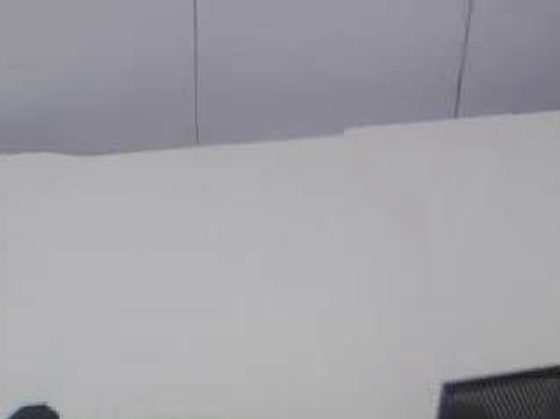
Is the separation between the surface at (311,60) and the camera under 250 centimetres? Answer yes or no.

Yes.

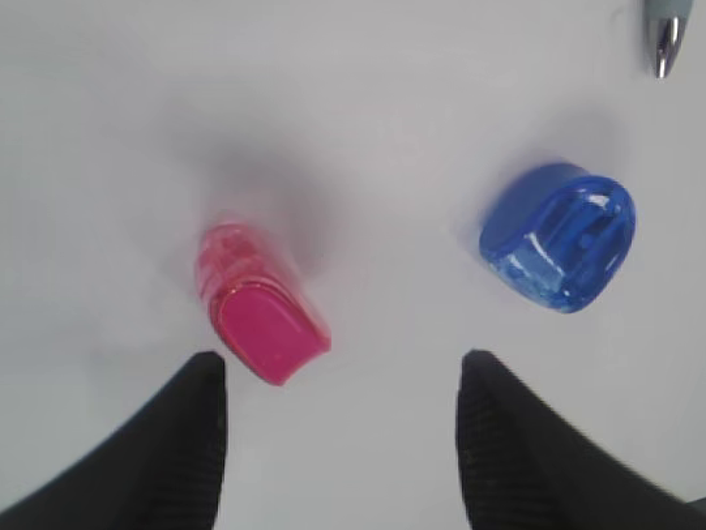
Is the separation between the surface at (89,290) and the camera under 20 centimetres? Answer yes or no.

Yes.

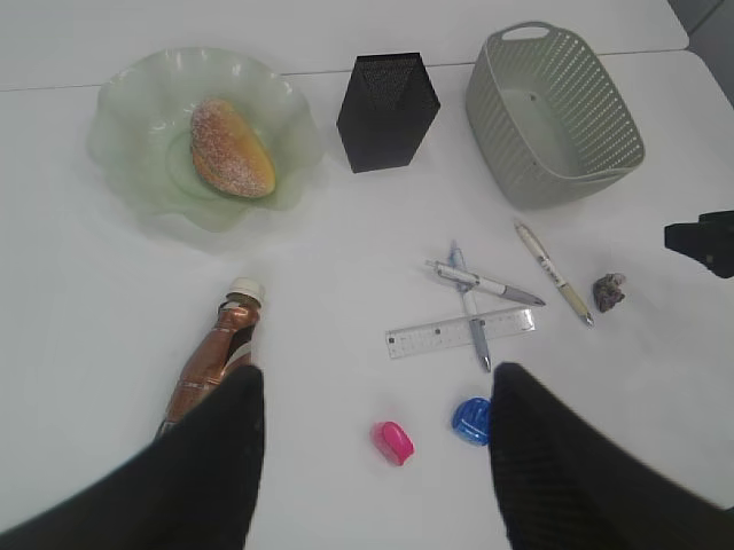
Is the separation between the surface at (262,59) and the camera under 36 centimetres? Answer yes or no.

No.

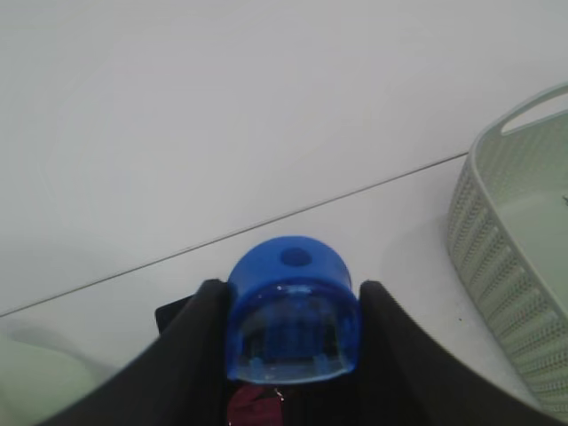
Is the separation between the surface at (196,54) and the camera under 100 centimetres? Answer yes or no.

Yes.

